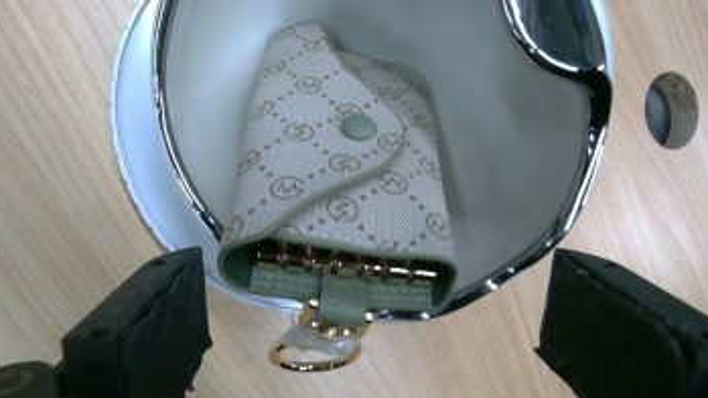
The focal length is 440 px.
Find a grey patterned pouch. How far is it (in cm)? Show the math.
Location: (337, 228)
Endpoints: (244, 155), (443, 199)
Apparent size = √((443 − 244)² + (199 − 155)²) = 204 px
Real size ≈ 5.6 cm
Depth = focal length × real size / apparent size = 440 × 5.6 / 204 = 12.1 cm
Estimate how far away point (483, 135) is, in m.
0.161
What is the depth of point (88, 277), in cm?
17.7
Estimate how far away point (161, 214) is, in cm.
17.3
